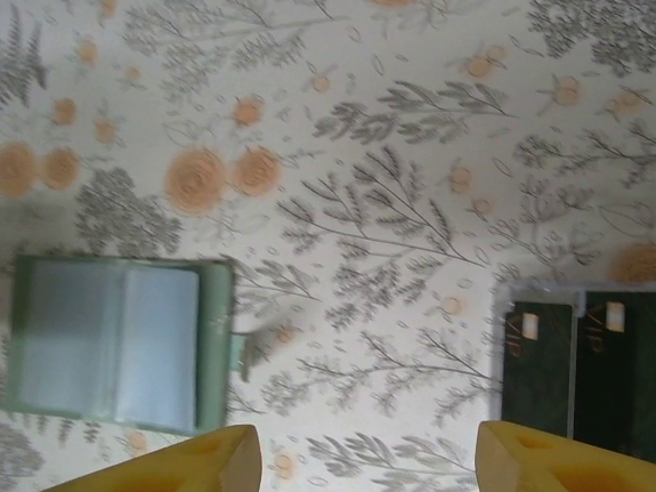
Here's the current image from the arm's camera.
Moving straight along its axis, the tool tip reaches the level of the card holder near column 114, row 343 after 169 millimeters.
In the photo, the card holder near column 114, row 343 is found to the left of the gripper.
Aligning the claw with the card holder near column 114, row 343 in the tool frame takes 158 millimeters left and 88 millimeters down.
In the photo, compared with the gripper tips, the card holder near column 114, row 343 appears higher.
